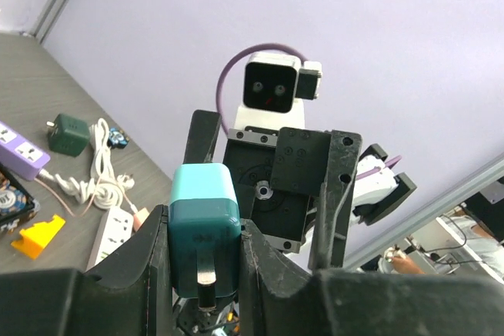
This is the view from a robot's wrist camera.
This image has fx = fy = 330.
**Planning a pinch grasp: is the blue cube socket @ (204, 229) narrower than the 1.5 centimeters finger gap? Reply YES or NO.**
NO

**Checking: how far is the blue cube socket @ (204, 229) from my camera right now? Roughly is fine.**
12 centimeters

